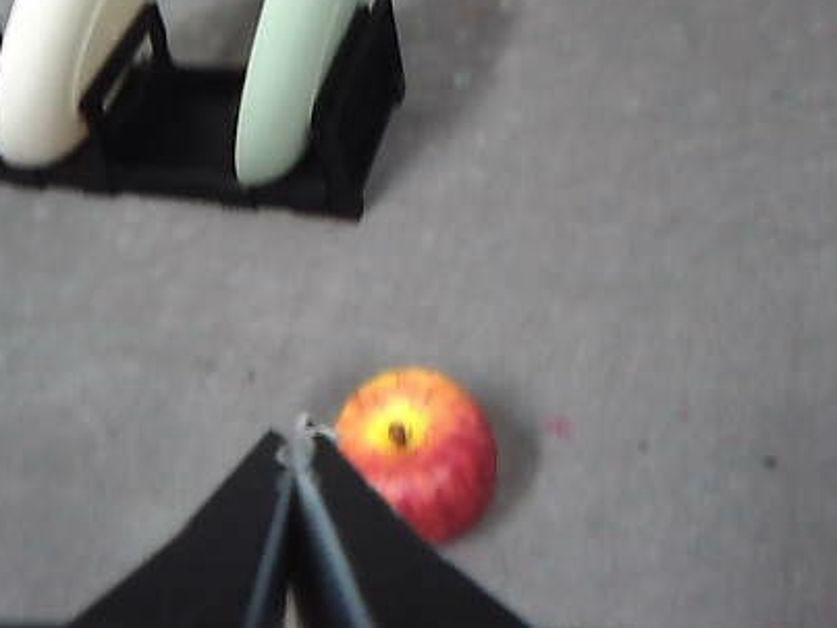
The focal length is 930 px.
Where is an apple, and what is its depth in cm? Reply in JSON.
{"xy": [410, 427], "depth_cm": 39.1}
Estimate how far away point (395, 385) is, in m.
0.402
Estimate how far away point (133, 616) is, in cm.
8.1
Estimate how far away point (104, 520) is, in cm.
45.8
